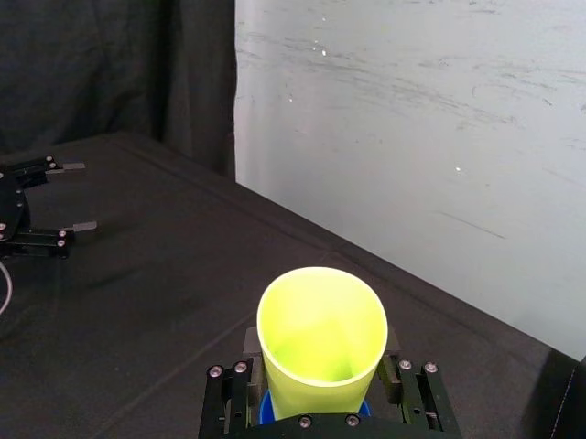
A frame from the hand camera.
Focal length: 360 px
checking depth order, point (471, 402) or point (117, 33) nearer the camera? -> point (471, 402)
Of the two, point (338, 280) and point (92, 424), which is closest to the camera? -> point (338, 280)
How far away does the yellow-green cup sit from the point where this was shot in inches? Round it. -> approx. 7 in
